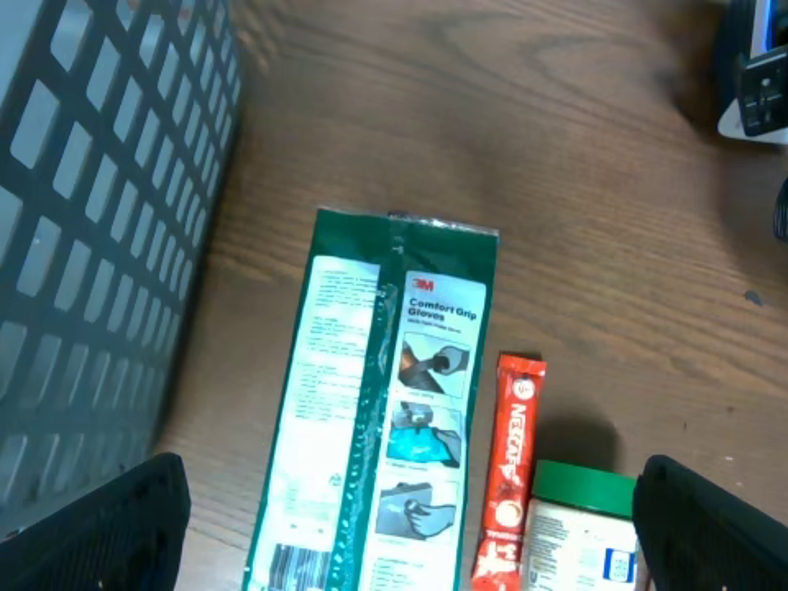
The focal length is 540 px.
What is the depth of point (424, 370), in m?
0.37
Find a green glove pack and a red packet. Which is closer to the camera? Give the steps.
Green glove pack: at (358, 527), depth ≈ 34.0 cm
Red packet: at (522, 371), depth ≈ 37.9 cm
Compare the depths: 34.0 < 37.9
Closer to the camera: green glove pack
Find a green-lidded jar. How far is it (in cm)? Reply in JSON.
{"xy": [580, 536], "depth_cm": 30.0}
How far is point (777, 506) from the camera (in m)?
0.37
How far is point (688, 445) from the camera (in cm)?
38.1
